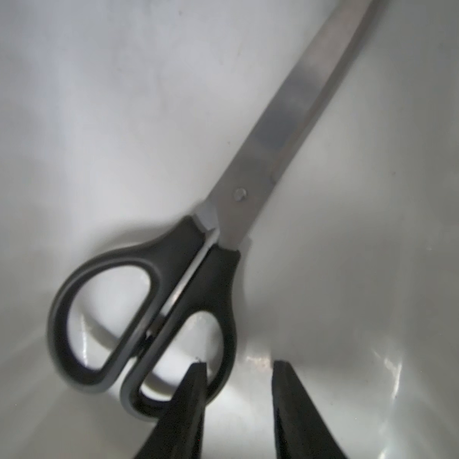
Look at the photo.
### For alignment with the black scissors near (190, 260), how much vertical motion in the tool frame does the gripper need?
up 3.8 cm

### How far apart sideways are the gripper tips and the black scissors near (190, 260), and in what direction?
left 1.8 cm

### Find the distance between the black scissors near (190, 260) and the camera.
9.2 cm

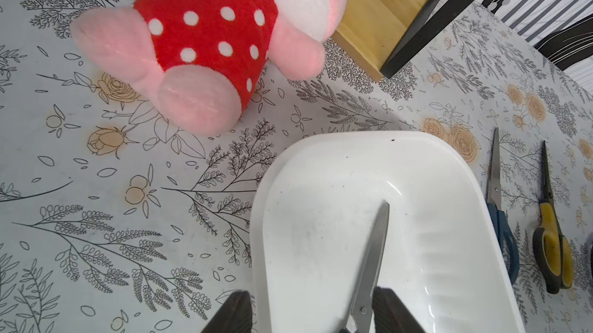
### How far apart sideways are the gripper tips and the yellow-black scissors near (552, 250), and in what direction?
right 25.8 cm

### Find the distance between the dark blue scissors near (495, 186) and the camera.
27.7 cm

